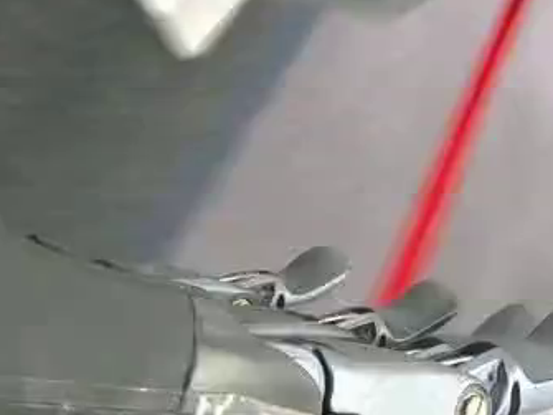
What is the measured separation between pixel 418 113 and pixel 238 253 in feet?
2.693

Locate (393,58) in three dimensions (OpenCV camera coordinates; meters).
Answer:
(0.342, -0.433, 2.033)

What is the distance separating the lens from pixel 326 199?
5.957 ft

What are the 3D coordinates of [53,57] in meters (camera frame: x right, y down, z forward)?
(-0.370, -0.258, 1.278)

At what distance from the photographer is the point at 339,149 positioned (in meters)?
1.850

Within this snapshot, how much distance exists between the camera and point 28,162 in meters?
1.258

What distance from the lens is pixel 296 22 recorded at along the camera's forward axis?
1.725 metres

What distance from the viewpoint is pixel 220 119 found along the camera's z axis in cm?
155.9

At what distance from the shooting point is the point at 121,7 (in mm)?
1368

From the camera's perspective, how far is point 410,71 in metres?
2.089

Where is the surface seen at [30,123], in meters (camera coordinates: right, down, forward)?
(-0.396, -0.142, 1.257)

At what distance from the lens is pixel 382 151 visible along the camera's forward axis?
1984 mm

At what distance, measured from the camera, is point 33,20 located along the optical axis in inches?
49.15

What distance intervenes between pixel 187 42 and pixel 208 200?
12.96 inches
